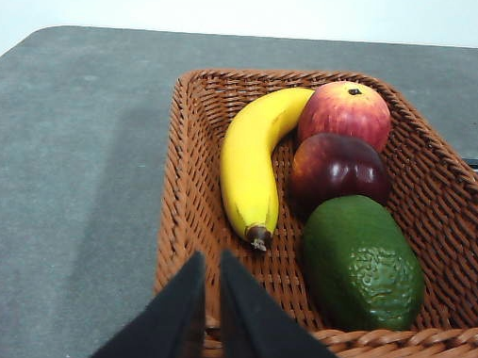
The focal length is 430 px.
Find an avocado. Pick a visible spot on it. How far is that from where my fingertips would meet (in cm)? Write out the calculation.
Where the fingertips would meet: at (216, 263), depth ~ 12.3 cm
Avocado: at (363, 264), depth ~ 20.8 cm
Ahead = object depth - fingertip depth = 20.8 - 12.3 = 8.5 cm
Right of the fingertips ~ 7.2 cm
Down from the fingertips ~ 2.1 cm
Distance = sqrt(ahead**2 + right**2 + down**2) = sqrt(8.5**2 + 7.2**2 + 2.1**2) = 11.3 cm
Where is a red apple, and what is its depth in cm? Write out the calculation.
Location: (344, 112)
Edge pixels: (303, 108), (391, 119)
Size in the image = sqrt((391 - 303)**2 + (119 - 108)**2) = 89 px
True size ~ 6.6 cm
Depth = focal length * true size / size in the image = 430 * 6.6 / 89 = 31.9 cm
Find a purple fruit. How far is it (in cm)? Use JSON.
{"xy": [337, 170], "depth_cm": 27.0}
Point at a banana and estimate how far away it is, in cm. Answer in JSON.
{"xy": [252, 161], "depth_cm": 29.6}
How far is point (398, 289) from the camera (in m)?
0.20
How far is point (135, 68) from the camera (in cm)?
56.0
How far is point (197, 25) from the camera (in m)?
0.69
